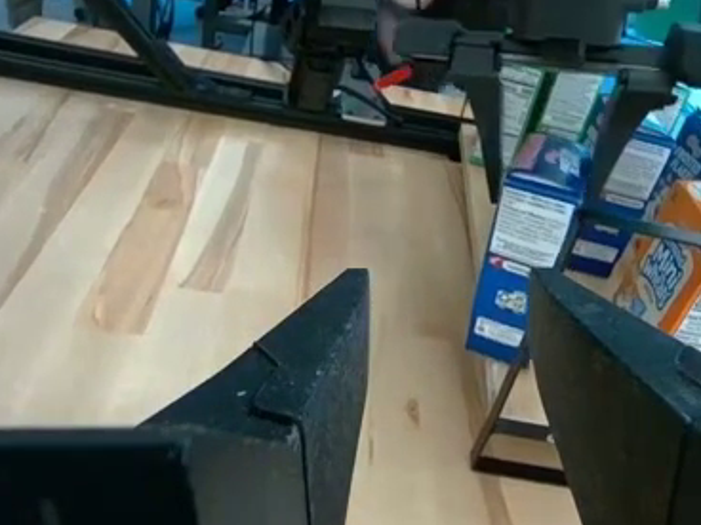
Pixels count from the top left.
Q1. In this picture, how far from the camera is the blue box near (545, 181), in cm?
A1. 32.1 cm.

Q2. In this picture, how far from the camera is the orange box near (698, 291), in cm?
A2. 32.5 cm.

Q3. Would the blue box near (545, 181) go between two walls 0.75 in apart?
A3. no

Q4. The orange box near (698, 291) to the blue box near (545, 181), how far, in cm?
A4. I'd say 10.0 cm.

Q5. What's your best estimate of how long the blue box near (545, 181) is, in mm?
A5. Roughly 132 mm at its longest.

